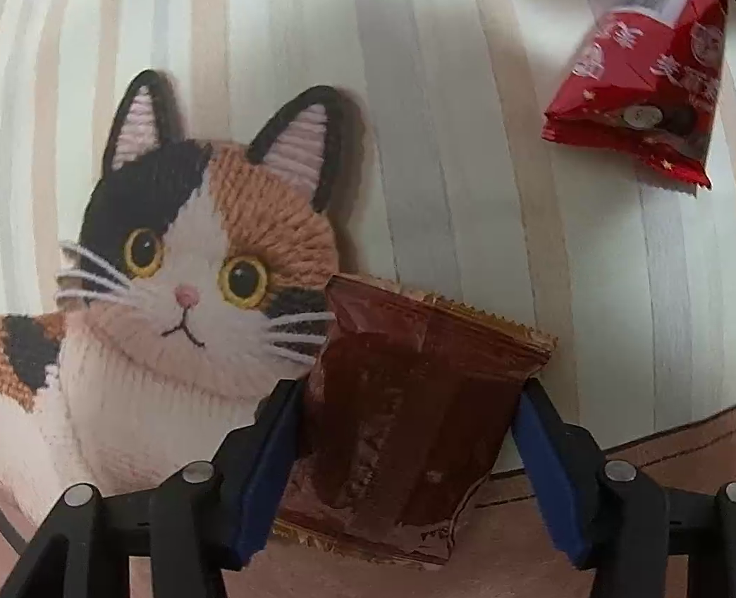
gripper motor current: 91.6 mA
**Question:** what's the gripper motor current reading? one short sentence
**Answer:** The gripper motor current is 91.6 mA.

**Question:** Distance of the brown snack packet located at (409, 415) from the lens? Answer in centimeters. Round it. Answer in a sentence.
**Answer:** From the viewpoint of this photo, the brown snack packet located at (409, 415) is 10 cm away.

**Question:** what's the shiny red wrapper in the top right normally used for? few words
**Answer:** packaging a snack or candy

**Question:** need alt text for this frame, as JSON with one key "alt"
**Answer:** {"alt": "Robot gripper around a brown packet on a striped surface with a calico cat print, with a red packet nearby"}

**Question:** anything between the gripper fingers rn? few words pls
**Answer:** a brown wrapped packet

